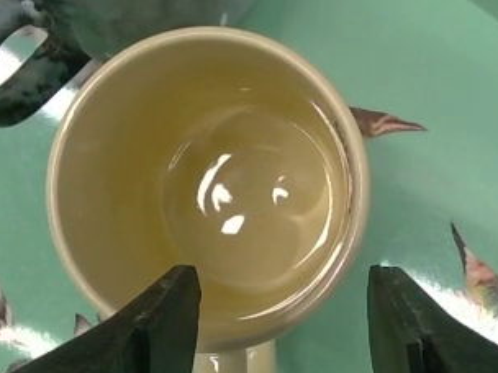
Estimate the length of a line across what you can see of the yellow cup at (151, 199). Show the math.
Real span ~ 7.7 cm
Endpoints: (51, 151), (331, 287)
Apparent span = sqrt((331 - 51)**2 + (287 - 151)**2) = 311 px
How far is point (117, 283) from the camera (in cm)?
16.8
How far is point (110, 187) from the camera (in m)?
0.19
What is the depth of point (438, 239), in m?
0.25
